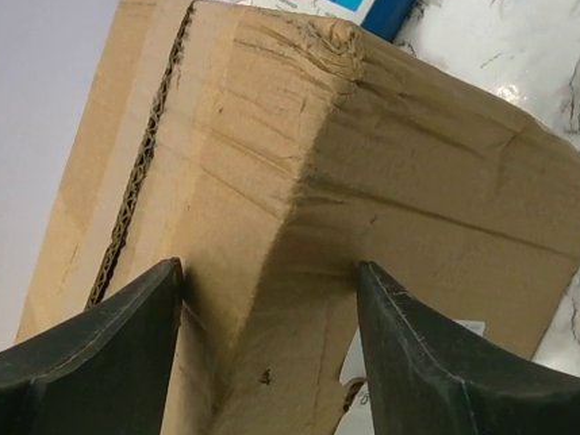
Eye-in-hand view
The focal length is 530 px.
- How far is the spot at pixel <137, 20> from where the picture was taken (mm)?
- ~200 mm
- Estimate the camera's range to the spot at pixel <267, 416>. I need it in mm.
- ~146 mm
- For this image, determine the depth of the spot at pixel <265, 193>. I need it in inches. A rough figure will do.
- ~5 in
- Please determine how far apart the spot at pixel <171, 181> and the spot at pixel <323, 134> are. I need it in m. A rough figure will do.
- ~0.06 m
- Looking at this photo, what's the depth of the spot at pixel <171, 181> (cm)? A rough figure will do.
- ~16 cm
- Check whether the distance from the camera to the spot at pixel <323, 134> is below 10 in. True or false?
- True
